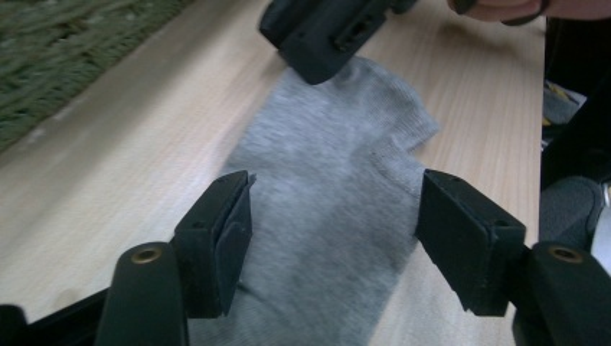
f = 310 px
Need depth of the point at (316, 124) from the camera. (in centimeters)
13.5
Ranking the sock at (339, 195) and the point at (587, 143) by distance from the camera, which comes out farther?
point at (587, 143)
